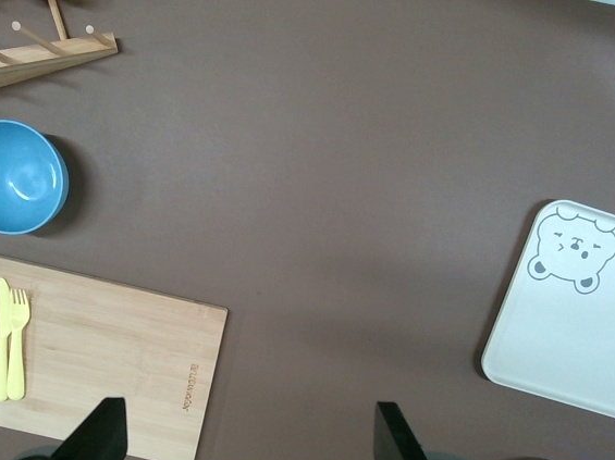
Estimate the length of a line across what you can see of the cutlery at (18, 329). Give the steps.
True size ~ 15.2 cm
Opposite edges: (17, 399), (20, 290)
Size in the image = sqrt((20 - 17)**2 + (399 - 290)**2) = 109 px
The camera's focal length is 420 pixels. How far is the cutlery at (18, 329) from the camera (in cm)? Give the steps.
Depth = focal length * true size / size in the image = 420 * 15.2 / 109 = 58.6 cm
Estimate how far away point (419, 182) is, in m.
0.55
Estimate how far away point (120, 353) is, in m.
0.57
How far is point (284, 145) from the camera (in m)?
0.55
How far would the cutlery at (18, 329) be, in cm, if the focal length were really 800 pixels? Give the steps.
Depth = focal length * true size / size in the image = 800 * 15.2 / 109 = 111.6 cm
